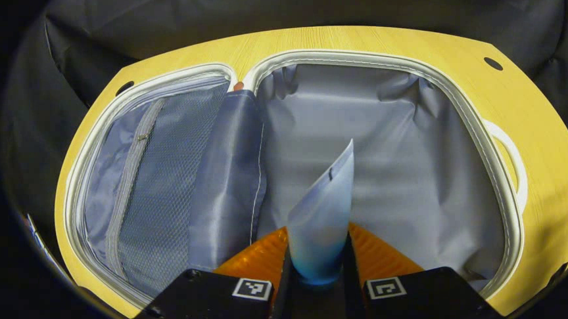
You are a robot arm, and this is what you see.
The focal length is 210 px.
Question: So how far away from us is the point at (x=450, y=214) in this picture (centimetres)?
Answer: It's about 13.8 centimetres away.

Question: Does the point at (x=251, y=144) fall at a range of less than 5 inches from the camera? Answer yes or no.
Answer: No

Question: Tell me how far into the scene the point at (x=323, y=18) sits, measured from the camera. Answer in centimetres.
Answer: 33.2 centimetres, roughly.

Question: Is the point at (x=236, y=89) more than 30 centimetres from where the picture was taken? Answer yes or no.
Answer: No

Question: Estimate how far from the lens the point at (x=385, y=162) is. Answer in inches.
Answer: 7.3 inches.

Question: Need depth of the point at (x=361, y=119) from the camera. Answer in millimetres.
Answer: Somewhere near 209 millimetres.

